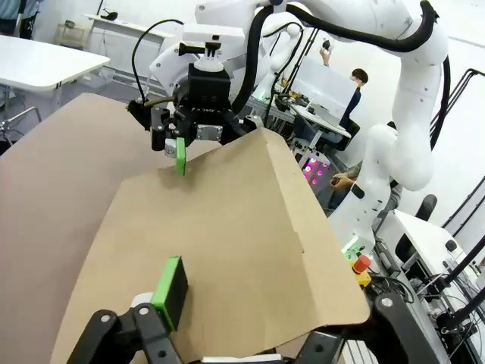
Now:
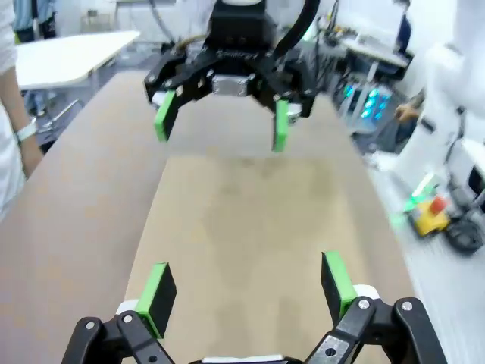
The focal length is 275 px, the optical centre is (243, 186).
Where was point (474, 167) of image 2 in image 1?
[404, 236]
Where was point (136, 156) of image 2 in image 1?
[89, 175]
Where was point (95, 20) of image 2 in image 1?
[70, 31]
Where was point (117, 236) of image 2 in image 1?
[63, 243]
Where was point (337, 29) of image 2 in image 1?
[291, 94]
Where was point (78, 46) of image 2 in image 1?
[51, 55]
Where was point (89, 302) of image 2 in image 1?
[29, 298]
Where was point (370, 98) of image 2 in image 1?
[310, 163]
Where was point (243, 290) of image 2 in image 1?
hidden
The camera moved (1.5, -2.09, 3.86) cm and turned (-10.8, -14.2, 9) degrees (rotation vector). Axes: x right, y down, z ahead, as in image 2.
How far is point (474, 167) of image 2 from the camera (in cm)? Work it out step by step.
Match in image 1: (404, 236)
Lens distortion: too large to triangulate
Depth by eye ≈ 106.6 cm
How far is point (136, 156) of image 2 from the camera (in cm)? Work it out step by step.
Match in image 1: (89, 175)
Lens distortion: too large to triangulate
Depth by eye ≈ 42.6 cm
